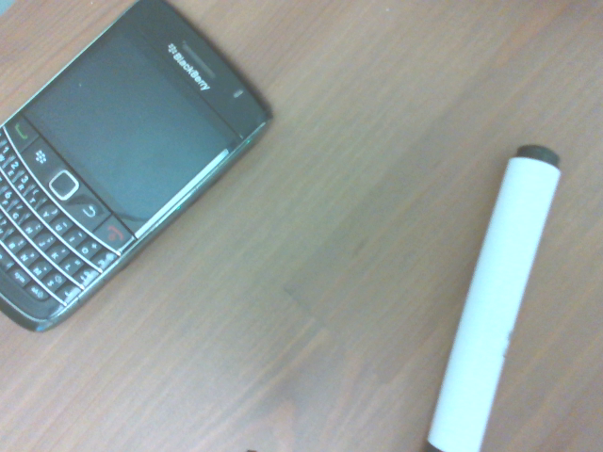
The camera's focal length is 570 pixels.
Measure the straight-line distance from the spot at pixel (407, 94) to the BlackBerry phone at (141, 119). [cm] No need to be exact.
10 cm
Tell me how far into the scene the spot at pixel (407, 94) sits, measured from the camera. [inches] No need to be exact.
9 in or so.
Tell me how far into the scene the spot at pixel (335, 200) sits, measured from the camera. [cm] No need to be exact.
The spot at pixel (335, 200) sits about 22 cm away.
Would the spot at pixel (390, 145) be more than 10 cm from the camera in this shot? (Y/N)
Y
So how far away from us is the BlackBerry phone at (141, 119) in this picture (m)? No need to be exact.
Somewhere near 0.21 m.
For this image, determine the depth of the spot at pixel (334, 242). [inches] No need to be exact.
The spot at pixel (334, 242) sits about 8 in away.
